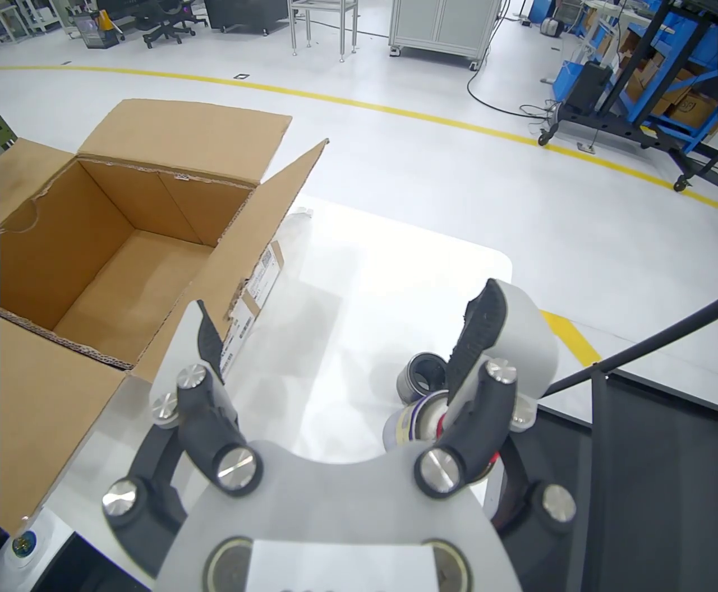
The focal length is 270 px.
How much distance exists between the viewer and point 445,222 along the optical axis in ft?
5.066

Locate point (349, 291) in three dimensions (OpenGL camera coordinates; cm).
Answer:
(0.3, -1.2, -42.9)

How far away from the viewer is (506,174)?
1.839 metres

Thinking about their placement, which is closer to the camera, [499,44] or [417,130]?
[417,130]

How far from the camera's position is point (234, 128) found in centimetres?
35.1

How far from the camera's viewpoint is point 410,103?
7.819 feet

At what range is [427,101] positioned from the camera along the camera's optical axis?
95.72 inches

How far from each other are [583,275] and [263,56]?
3741 millimetres

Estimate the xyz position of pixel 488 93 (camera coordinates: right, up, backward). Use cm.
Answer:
(149.2, 198.9, -263.4)

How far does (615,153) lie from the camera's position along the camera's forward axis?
2.120 meters

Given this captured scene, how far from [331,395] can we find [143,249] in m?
0.409

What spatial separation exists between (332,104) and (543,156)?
1.812m

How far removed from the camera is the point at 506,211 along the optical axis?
5.328ft

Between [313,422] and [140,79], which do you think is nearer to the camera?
[313,422]

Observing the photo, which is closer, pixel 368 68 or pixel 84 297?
pixel 84 297

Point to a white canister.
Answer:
(413, 429)

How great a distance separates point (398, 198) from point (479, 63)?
2781 millimetres

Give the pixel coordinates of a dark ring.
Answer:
(423, 377)

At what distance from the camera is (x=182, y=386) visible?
0.077 m
